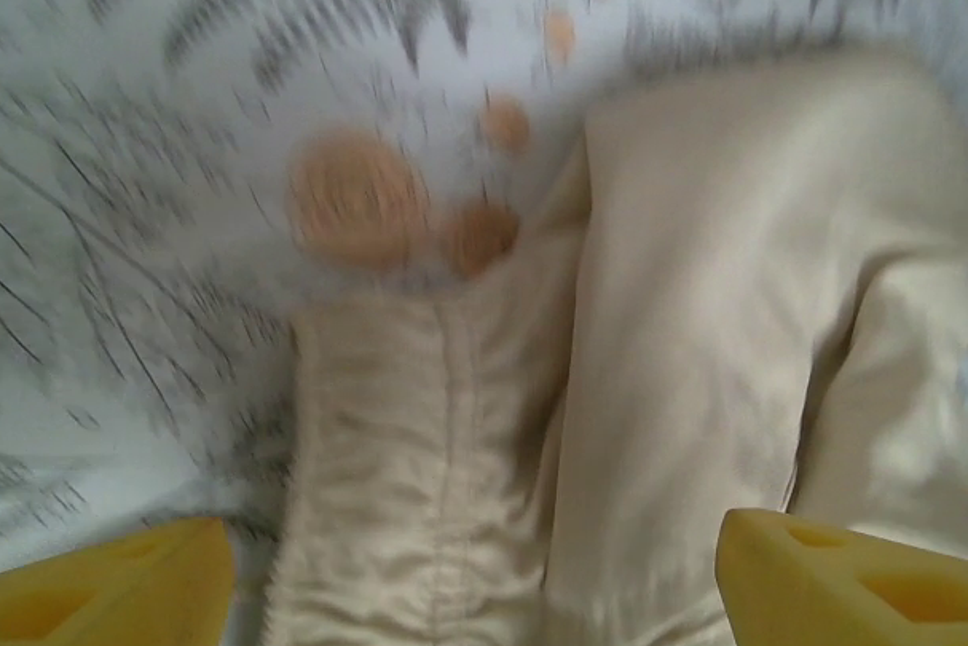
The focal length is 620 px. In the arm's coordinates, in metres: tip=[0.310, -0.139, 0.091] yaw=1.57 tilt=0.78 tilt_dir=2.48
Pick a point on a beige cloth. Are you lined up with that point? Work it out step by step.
Beige cloth: pixel (697, 380)
Going straight down, the gripper lands at: (327, 489)
Offset right in the picture: about 0.084 m
Offset up in the picture: about 0.026 m
Picture right, in the arm's axes = (cos(yaw), sin(yaw)) = (cos(1.57), sin(1.57)) = (0.001, 1.000)
Picture up, in the arm's axes = (-sin(yaw), cos(yaw)) = (-1.000, 0.001)
Move = offset right * picture right + offset up * picture up = 0.084 * (0.001, 1.000) + 0.026 * (-1.000, 0.001) = (-0.026, 0.084) m
Target = tip + move = (0.310, -0.139) + (-0.026, 0.084) = (0.284, -0.055) m
Length of the move = sqrt((-0.026)^2 + 0.084^2) = 0.088 m
Lined up (within 0.02 m)? 0.088 >= 0.02, so no
